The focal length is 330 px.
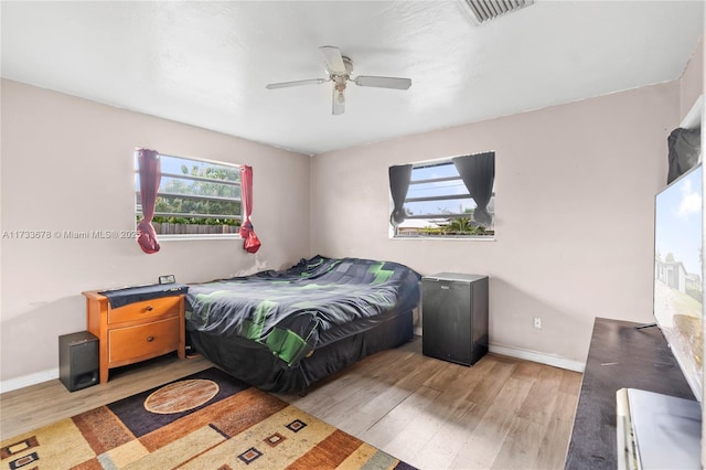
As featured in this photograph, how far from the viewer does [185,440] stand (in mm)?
1960

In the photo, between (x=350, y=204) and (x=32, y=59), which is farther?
(x=350, y=204)

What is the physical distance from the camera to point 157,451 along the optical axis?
1.86 metres

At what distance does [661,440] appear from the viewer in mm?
799

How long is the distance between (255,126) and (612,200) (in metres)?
3.54

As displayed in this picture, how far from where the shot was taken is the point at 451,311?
314cm

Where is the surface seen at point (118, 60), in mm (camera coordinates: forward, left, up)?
(2258, 1611, 1201)

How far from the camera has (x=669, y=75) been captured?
2.46 m

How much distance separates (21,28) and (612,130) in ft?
13.9

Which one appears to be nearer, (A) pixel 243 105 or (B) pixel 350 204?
(A) pixel 243 105

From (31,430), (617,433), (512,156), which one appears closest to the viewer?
(617,433)

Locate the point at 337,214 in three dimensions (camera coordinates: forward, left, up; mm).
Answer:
(4770, 232, 296)

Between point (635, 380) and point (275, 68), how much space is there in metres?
2.64

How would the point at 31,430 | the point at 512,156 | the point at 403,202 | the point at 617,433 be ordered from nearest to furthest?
the point at 617,433 → the point at 31,430 → the point at 512,156 → the point at 403,202

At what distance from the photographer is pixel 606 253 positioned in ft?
9.28

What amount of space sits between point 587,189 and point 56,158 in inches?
180

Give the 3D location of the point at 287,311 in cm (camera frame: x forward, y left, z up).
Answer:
(243, 49, -57)

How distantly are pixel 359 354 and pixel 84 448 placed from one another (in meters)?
1.99

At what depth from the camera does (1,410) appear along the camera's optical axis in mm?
2283

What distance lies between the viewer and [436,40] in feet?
6.70

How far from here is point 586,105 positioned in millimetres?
2893

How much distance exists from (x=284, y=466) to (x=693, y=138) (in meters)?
3.16

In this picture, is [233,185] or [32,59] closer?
[32,59]
